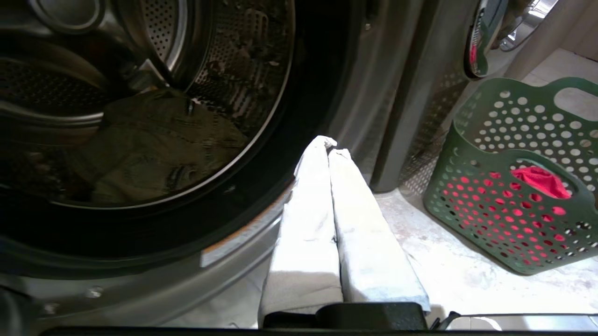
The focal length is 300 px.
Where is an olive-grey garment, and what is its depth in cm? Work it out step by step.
Position in the image: (154, 149)
Edges: (81, 178), (215, 113)
Span in the image = sqrt((215 - 81)^2 + (178 - 113)^2) = 149 px
Physical span: about 25.3 cm
Distance from the camera = focal length * physical span / span in the image = 300 * 25.3 / 149 = 50.9 cm
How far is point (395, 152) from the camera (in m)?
0.728
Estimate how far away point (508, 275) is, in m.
0.721
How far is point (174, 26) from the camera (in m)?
0.703
